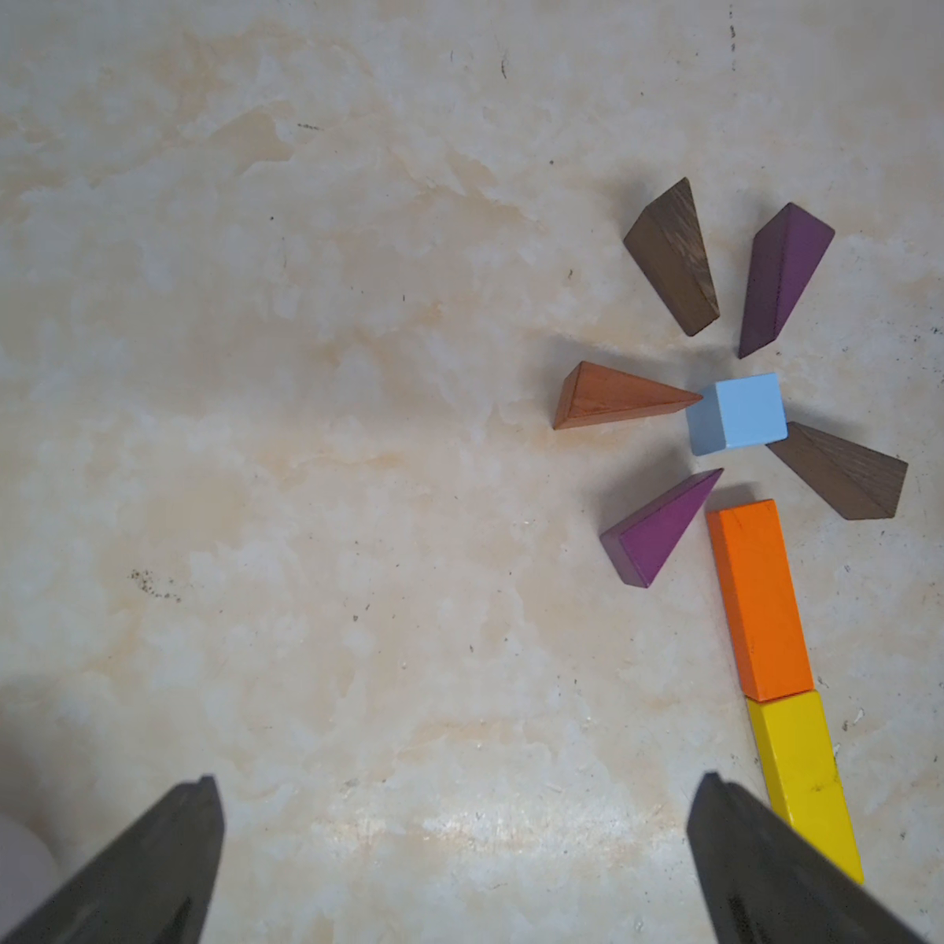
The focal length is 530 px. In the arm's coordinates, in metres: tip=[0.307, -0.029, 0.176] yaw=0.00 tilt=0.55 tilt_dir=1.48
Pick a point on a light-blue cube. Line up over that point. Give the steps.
Light-blue cube: pixel (735, 418)
Going straight down, the gripper lands at: (422, 637)
Error right in the picture ≈ 0.141 m
Error up in the picture ≈ 0.096 m
Picture right, in the arm's axes = (cos(yaw), sin(yaw)) = (cos(0.00), sin(0.00)) = (1.000, 0.000)
Picture up, in the arm's axes = (-sin(yaw), cos(yaw)) = (0.000, 1.000)
Move = error right · picture right + error up · picture up = 0.141 · (1.000, 0.000) + 0.096 · (0.000, 1.000) = (0.141, 0.096) m
Goal = tip + move = (0.307, -0.029) + (0.141, 0.096) = (0.448, 0.067) m
Distance to move = √(0.141² + 0.096²) = 0.171 m
Lined up to begin with (within 0.02 m)? 0.171 ≥ 0.02, so no
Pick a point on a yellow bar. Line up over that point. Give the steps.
Yellow bar: pixel (793, 739)
Going straight down, the gripper lands at: (422, 637)
Error right in the picture ≈ 0.176 m
Error up in the picture ≈ -0.044 m
Picture right, in the arm's axes = (cos(yaw), sin(yaw)) = (cos(0.00), sin(0.00)) = (1.000, 0.000)
Picture up, in the arm's axes = (-sin(yaw), cos(yaw)) = (0.000, 1.000)
Move = error right · picture right + error up · picture up = 0.176 · (1.000, 0.000) + (-0.044) · (0.000, 1.000) = (0.176, -0.044) m
Goal = tip + move = (0.307, -0.029) + (0.176, -0.044) = (0.483, -0.073) m
Distance to move = √(0.176² + (-0.044)²) = 0.181 m
Lined up to begin with (within 0.02 m)? 0.181 ≥ 0.02, so no
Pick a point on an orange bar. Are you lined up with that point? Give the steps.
Orange bar: pixel (746, 529)
Going straight down, the gripper lands at: (422, 637)
Error right in the picture ≈ 0.155 m
Error up in the picture ≈ 0.050 m
Picture right, in the arm's axes = (cos(yaw), sin(yaw)) = (cos(0.00), sin(0.00)) = (1.000, 0.000)
Picture up, in the arm's axes = (-sin(yaw), cos(yaw)) = (0.000, 1.000)
Move = error right · picture right + error up · picture up = 0.155 · (1.000, 0.000) + 0.050 · (0.000, 1.000) = (0.155, 0.050) m
Goal = tip + move = (0.307, -0.029) + (0.155, 0.050) = (0.462, 0.021) m
Distance to move = √(0.155² + 0.050²) = 0.163 m
Lined up (within 0.02 m)? 0.163 ≥ 0.02, so no
